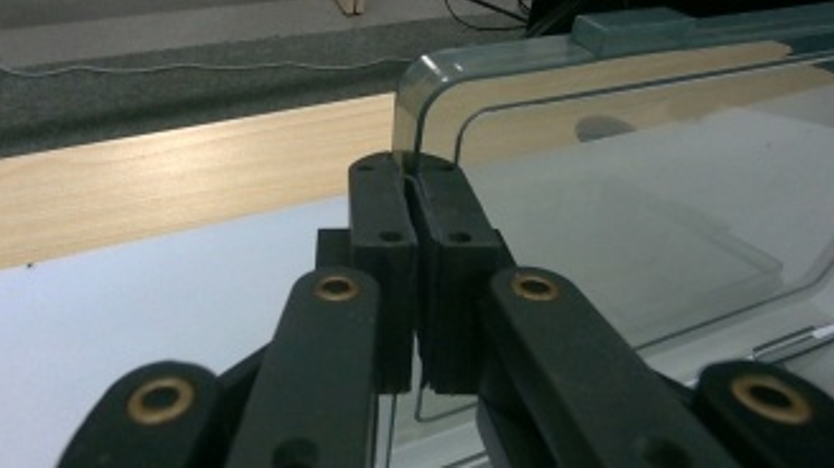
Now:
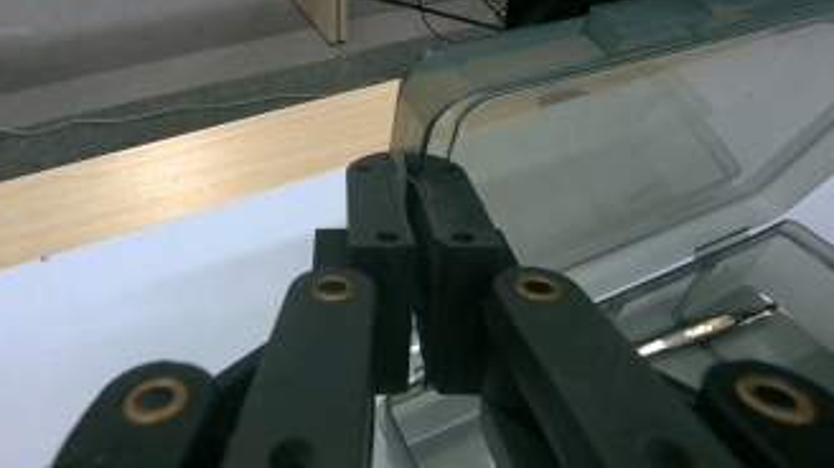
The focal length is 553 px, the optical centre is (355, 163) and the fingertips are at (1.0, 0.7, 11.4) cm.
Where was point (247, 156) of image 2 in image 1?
[260, 160]
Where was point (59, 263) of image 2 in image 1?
[46, 272]
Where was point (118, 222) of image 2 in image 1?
[114, 223]
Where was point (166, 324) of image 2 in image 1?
[159, 350]
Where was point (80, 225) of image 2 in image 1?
[73, 221]
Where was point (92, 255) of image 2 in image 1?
[83, 266]
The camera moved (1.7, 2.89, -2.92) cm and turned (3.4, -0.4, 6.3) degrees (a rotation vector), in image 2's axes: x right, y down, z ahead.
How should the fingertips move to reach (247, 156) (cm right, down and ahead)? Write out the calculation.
Match in image 1: (260, 160)
Lens distortion: small
Corrected for the turn = (260, 160) rotated by (-3.4, 0.4, -6.3) degrees = (266, 203)
Shift in y = 203 − 156 = 47 px
Pixels from centre = 203 − 163 = 40 px
Depth = (focal length × move down − pixels from centre × move ahead) ÷ shift = (553 × 2.89 − 40 × (-2.92)) ÷ 47 = (1598.17 − (-116.8)) ÷ 47 = 1714.97 ÷ 47 = 36.5 cm
Right of the camera = (x − centre x) × depth ÷ focal length = (247 − 355) × 36.5 ÷ 553 = -7.1 cm
Down from the camera = (y − centre y) × depth ÷ focal length = (156 − 163) × 36.5 ÷ 553 = -0.5 cm
From the fingertips = (right, down, depth) − fingertips = (-7.1, -0.5, 36.5) − (1.0, 0.7, 11.4) = (-8.1, -1.2, 25.1) cm
Would closing now pinch that exact spot? no
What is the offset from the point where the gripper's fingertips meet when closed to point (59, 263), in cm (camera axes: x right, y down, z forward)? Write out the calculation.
Match in image 1: (46, 272)
Lens distortion: small
Corrected for the turn = (46, 272) rotated by (-3.4, 0.4, -6.3) degrees = (62, 340)
Shift in y = 340 − 263 = 77 px
Pixels from centre = 340 − 163 = 177 px
Depth = (focal length × move down − pixels from centre × move ahead) ÷ shift = (553 × 2.89 − 177 × (-2.92)) ÷ 77 = (1598.17 − (-516.84)) ÷ 77 = 2115.01 ÷ 77 = 27.5 cm
Right of the camera = (x − centre x) × depth ÷ focal length = (59 − 355) × 27.5 ÷ 553 = -14.7 cm
Down from the camera = (y − centre y) × depth ÷ focal length = (263 − 163) × 27.5 ÷ 553 = 5.0 cm
From the fingertips = (right, down, depth) − fingertips = (-14.7, 5.0, 27.5) − (1.0, 0.7, 11.4) = (-15.7, 4.3, 16.1) cm
Would closing now pinch that exact spot? no
